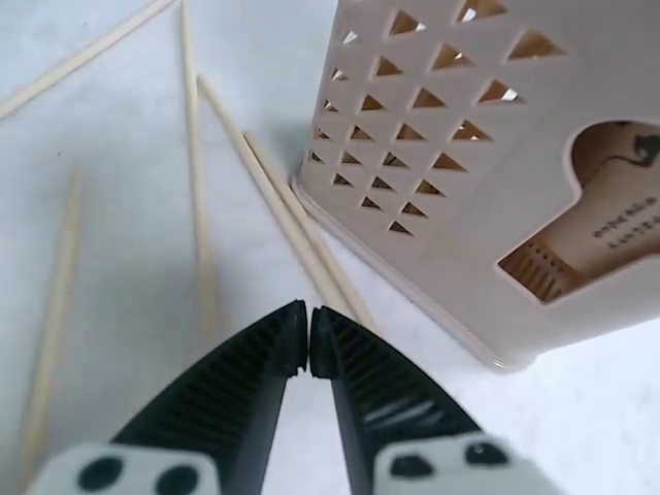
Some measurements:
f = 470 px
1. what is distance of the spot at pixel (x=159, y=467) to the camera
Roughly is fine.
7 centimetres
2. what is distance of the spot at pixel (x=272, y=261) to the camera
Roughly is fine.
22 centimetres
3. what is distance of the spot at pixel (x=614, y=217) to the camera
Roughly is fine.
13 centimetres
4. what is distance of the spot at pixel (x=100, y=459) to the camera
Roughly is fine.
7 centimetres
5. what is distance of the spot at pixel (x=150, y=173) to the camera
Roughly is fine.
23 centimetres
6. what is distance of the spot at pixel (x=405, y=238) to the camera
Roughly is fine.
20 centimetres
